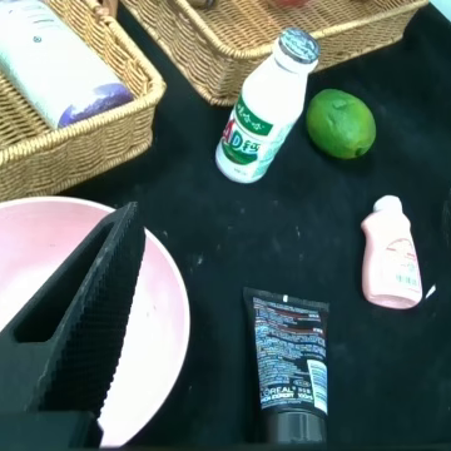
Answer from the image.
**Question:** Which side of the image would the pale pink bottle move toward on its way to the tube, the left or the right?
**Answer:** Left

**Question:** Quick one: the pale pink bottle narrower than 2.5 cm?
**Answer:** No

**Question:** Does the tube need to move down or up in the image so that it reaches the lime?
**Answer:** Up

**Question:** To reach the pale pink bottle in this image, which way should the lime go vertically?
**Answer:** Down

